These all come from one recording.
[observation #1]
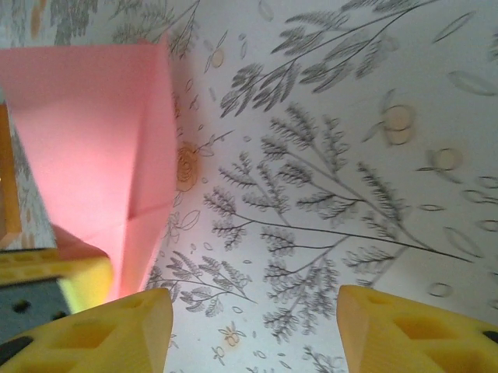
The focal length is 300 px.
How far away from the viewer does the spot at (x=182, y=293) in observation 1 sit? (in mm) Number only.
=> 188
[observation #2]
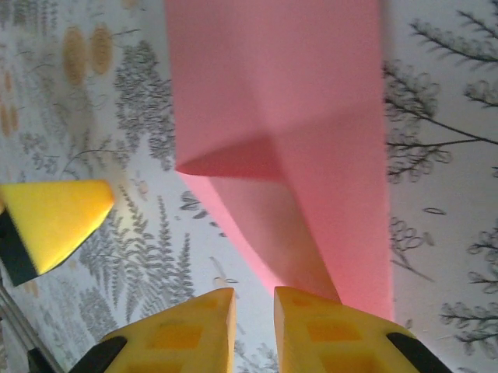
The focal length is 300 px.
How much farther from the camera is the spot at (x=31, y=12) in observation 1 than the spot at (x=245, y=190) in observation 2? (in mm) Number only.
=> 256
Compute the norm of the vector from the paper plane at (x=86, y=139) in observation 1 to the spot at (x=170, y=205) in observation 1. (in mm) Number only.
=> 59
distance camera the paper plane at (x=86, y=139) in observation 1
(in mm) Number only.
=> 166
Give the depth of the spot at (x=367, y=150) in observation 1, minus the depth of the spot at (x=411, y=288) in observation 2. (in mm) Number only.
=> 22
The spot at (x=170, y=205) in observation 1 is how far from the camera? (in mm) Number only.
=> 186
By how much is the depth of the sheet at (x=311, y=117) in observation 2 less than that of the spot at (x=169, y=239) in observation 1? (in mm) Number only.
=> 93
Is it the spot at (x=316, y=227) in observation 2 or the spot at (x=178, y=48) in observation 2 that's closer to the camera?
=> spot at (x=316, y=227) in observation 2
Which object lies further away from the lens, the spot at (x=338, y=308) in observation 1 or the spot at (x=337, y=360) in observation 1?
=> spot at (x=337, y=360) in observation 1
